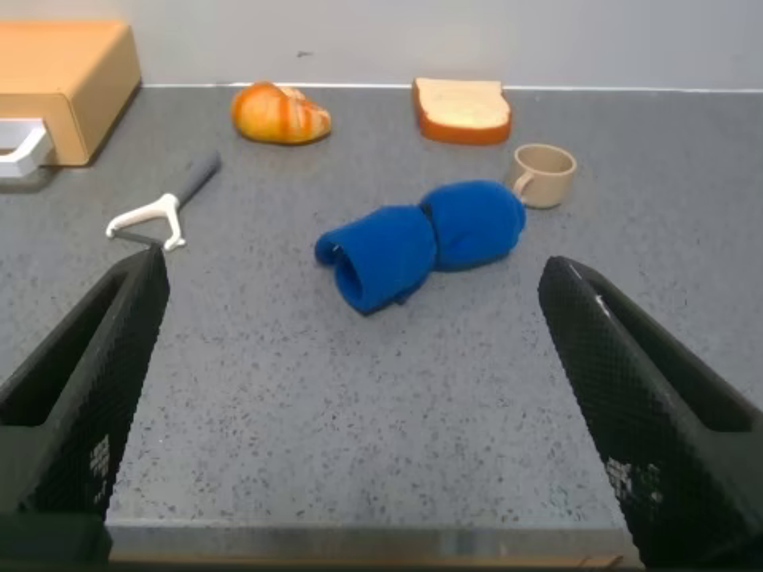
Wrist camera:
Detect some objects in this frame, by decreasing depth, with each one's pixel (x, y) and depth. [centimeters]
- bread slice: [452, 112]; 57.0 cm
- vegetable peeler: [204, 169]; 49.3 cm
- beige mug: [539, 175]; 44.4 cm
- rolled blue towel: [476, 223]; 38.3 cm
- rolled blue towel: [377, 259]; 35.1 cm

